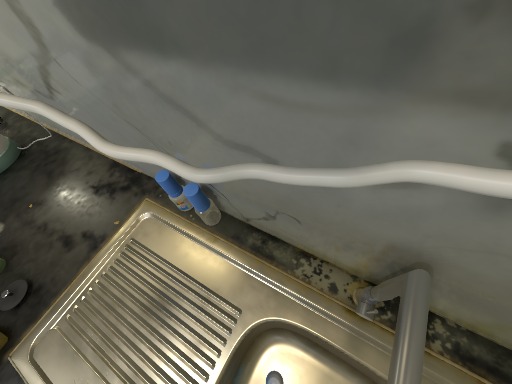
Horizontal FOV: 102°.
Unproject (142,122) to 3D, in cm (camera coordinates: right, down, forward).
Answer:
(-22.4, -13.7, 41.0)

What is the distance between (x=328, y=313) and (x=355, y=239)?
0.744 feet

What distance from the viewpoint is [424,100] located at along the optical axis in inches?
5.61

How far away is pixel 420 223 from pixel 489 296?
0.186 metres

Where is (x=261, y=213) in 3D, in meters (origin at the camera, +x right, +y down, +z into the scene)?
(0.013, 0.051, 0.493)

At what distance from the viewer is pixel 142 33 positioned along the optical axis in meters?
0.221

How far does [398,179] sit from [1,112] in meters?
1.907

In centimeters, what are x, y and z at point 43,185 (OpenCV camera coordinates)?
(-84.1, -2.6, 82.2)

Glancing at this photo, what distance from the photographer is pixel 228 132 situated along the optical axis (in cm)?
29.0

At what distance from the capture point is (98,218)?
702 mm

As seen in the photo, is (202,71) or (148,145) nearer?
(202,71)

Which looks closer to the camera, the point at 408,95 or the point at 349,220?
the point at 408,95

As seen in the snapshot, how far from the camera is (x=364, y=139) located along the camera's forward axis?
0.626 ft

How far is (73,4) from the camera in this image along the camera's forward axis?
0.781ft

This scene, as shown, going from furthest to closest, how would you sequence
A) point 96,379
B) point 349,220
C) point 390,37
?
point 96,379, point 349,220, point 390,37

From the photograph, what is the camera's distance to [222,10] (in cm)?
16.1

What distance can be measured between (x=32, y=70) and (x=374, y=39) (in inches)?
28.22

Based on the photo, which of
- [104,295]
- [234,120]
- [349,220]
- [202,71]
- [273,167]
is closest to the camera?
[273,167]

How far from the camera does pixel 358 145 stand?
199 mm

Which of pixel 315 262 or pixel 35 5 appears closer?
pixel 35 5

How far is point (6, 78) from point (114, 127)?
0.506 meters

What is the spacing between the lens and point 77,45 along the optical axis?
30.3 cm

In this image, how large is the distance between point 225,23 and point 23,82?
803 mm
